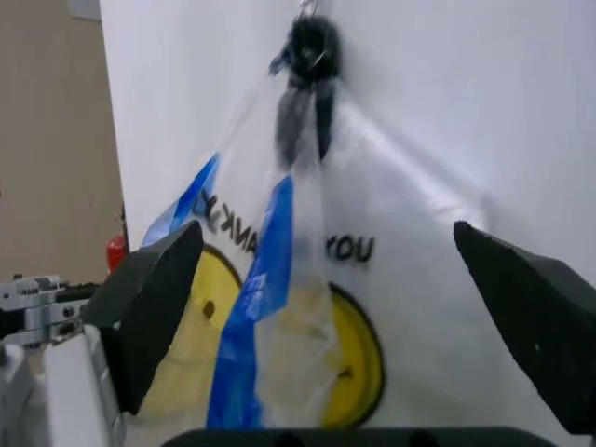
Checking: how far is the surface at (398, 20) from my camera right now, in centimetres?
24.5 centimetres
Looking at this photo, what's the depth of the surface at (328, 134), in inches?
10.9 inches
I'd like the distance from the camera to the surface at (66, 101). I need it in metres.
1.811 metres
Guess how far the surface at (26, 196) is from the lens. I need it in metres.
1.702 metres
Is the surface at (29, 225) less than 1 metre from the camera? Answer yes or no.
no
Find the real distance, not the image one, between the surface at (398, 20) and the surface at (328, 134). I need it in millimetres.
89 millimetres
